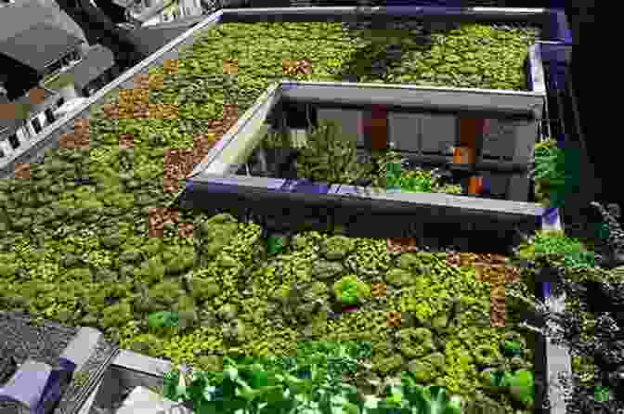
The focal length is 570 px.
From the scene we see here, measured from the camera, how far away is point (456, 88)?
16.5 meters

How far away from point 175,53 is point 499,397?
57.5ft

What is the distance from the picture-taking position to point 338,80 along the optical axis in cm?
1867

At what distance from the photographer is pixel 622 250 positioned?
8703 millimetres

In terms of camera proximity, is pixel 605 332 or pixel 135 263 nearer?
pixel 605 332

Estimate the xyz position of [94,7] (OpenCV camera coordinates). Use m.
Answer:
(-21.17, -19.37, 55.50)

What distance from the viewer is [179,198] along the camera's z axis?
1447 centimetres

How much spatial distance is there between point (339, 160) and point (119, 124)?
7.68 metres

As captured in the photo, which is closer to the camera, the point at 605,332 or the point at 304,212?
the point at 605,332

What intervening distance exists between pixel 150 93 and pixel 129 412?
487 inches

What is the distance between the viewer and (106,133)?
17.6 m

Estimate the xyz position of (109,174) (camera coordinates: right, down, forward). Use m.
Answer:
(-5.60, -0.88, 15.75)

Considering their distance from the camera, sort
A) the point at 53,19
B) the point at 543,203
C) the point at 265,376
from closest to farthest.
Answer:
1. the point at 265,376
2. the point at 543,203
3. the point at 53,19

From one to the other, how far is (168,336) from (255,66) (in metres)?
11.7

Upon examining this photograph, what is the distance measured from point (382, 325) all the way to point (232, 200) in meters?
5.23

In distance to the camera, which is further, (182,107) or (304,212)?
(182,107)

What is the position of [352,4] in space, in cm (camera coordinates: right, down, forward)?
(213, -1071, 3012)

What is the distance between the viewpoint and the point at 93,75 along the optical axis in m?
48.7

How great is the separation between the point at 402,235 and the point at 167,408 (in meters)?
5.96

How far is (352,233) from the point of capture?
12.7 meters

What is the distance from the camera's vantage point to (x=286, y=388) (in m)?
6.78

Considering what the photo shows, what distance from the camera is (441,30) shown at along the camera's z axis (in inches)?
842

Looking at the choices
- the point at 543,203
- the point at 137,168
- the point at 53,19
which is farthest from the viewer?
the point at 53,19
